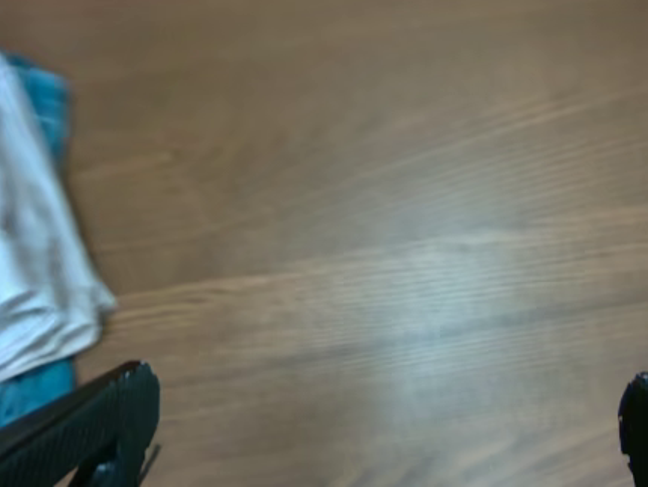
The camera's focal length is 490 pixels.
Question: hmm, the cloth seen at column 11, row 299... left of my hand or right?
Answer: The cloth seen at column 11, row 299 is positioned to the gripper's left.

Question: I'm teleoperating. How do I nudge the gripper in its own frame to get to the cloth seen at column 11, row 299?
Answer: Using the gripper's own axes, the move from the fingertips to the cloth seen at column 11, row 299 is 23.6 cm to the left, 10.5 cm down and 17.6 cm forward.

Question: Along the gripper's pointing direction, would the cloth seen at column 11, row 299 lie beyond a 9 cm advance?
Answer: yes

